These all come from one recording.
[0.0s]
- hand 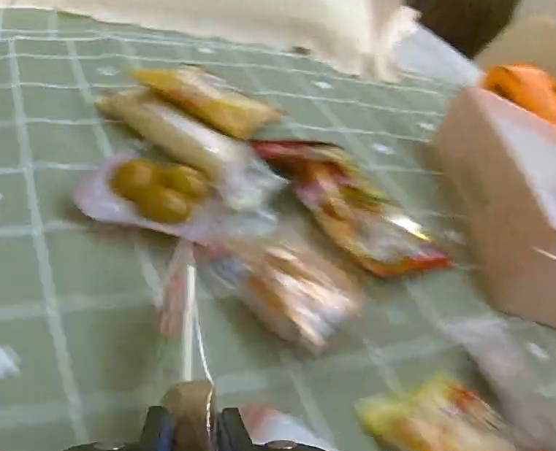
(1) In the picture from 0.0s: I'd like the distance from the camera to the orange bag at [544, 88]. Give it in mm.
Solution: 527
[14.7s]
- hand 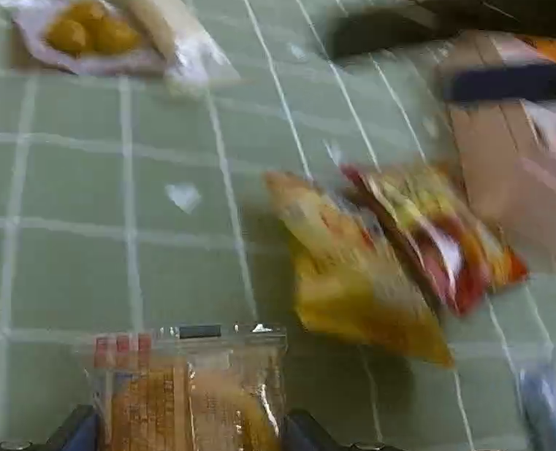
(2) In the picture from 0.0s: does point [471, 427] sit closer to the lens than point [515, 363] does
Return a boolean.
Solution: true
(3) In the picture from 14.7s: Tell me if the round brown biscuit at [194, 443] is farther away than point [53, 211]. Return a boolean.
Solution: false
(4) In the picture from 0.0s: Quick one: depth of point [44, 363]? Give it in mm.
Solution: 191
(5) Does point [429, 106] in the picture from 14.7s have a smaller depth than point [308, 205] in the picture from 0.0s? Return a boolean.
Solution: false
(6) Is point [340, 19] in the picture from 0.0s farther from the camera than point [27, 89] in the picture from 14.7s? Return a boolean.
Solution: true
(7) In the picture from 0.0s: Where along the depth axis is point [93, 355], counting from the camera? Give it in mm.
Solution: 202
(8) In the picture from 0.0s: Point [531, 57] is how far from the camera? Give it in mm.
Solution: 1213
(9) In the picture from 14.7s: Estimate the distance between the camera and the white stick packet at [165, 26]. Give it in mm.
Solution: 291
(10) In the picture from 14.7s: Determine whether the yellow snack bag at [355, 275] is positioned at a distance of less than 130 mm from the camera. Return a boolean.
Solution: false
